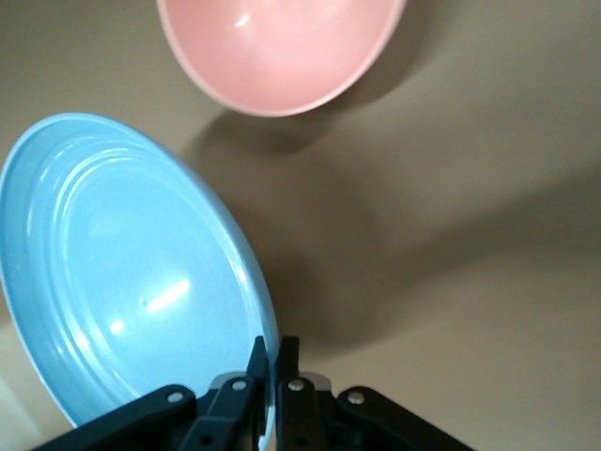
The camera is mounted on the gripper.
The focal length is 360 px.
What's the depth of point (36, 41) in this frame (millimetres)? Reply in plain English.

Point (36, 41) lies at roughly 304 millimeters from the camera.

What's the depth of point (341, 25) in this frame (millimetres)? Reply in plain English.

Point (341, 25) lies at roughly 210 millimeters from the camera.

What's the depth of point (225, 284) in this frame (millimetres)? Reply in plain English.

Point (225, 284) lies at roughly 174 millimeters from the camera.

